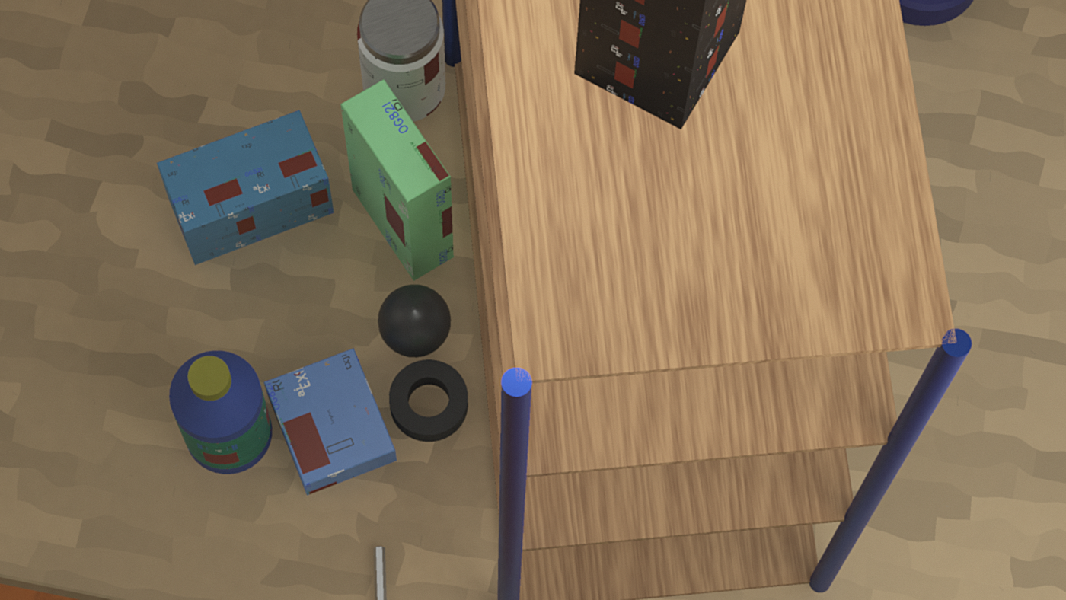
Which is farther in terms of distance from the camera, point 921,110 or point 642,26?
point 921,110

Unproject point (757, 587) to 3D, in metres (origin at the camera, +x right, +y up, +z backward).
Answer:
(0.170, -0.218, -1.809)

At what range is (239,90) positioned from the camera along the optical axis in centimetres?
194.5

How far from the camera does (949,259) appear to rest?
75.05 inches

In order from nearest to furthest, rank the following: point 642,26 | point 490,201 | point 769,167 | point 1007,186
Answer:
point 642,26, point 769,167, point 490,201, point 1007,186

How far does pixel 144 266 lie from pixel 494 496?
1.099ft

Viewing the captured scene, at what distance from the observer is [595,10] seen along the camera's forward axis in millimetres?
1250

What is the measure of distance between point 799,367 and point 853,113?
0.21 meters

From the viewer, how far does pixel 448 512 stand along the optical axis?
1.83 m

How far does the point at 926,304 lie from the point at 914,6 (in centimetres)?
70.3

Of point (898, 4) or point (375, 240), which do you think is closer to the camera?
point (898, 4)

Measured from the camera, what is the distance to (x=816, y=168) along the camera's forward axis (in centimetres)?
131.8

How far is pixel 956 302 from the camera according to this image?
189.4 cm

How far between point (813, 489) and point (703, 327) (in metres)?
0.39

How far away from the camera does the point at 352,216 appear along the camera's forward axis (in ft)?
6.26

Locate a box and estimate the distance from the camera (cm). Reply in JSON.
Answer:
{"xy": [399, 180], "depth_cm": 174.1}

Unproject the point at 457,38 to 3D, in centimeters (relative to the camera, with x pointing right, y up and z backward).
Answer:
(-6.0, 20.9, -190.8)

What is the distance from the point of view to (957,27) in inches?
77.80
